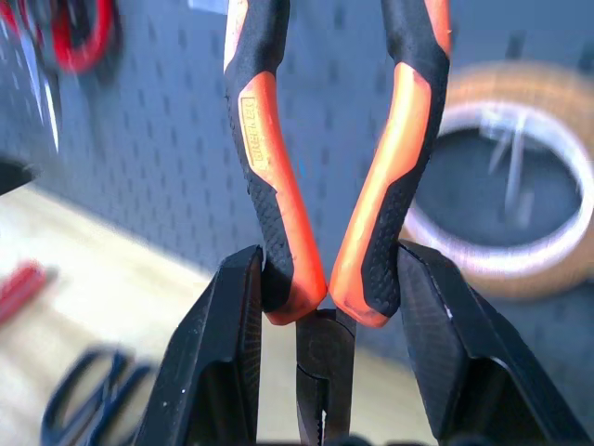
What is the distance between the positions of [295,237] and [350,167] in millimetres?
136

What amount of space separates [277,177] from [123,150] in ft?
0.939

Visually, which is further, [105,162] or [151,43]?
[105,162]

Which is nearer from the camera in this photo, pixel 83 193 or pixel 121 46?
pixel 121 46

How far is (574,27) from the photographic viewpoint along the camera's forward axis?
13.8 cm

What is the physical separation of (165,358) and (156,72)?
0.240m

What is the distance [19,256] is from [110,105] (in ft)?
0.628

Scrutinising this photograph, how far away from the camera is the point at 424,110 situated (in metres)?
0.081

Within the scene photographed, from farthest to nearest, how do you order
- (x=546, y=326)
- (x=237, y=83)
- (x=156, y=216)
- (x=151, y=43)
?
1. (x=156, y=216)
2. (x=151, y=43)
3. (x=546, y=326)
4. (x=237, y=83)

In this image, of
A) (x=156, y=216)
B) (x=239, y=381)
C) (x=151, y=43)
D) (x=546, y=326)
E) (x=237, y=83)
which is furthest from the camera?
(x=156, y=216)

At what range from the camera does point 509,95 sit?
5.98 inches

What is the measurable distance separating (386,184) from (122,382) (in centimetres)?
27.7

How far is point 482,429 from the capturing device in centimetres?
6.5

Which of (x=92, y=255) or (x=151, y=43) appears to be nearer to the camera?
(x=151, y=43)

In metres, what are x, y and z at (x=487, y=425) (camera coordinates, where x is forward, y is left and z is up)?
(0.064, -0.034, -0.035)

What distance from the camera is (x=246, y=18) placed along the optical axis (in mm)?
85

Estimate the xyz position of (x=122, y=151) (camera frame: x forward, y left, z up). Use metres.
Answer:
(0.327, 0.156, 0.067)

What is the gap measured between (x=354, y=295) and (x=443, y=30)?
0.212ft

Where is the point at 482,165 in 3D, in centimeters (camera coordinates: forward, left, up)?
(16.9, -8.8, 2.8)

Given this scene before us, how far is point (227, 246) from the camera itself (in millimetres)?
314

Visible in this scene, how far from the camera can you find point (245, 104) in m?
0.085

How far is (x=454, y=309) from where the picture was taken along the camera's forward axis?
0.069m

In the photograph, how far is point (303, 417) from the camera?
9.7 cm
